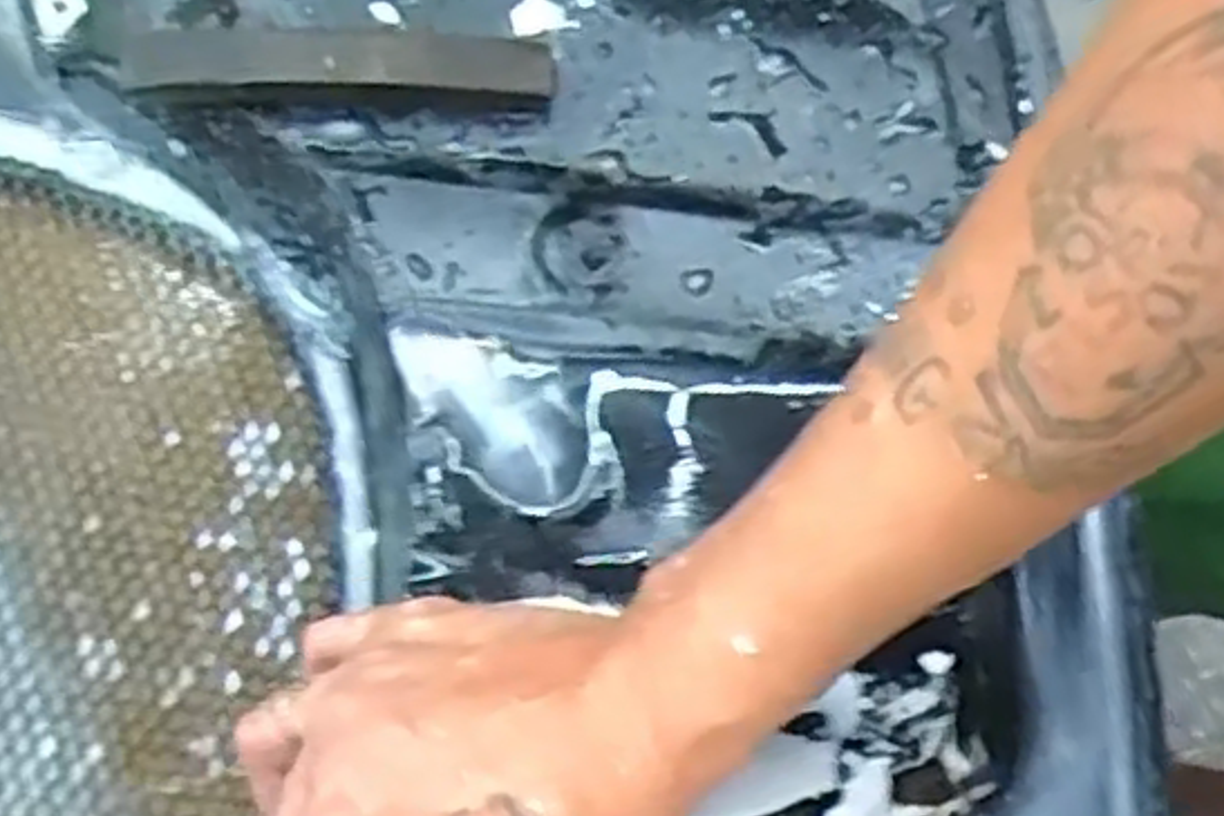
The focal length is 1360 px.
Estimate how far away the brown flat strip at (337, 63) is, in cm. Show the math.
Opposite edges: (122, 58), (555, 66)
Physical span ~ 14.2 cm
Apparent span = sqrt((555 - 122)**2 + (66 - 58)**2) = 433 px
Depth = focal length * physical span / apparent span = 1360 * 14.2 / 433 = 44.6 cm
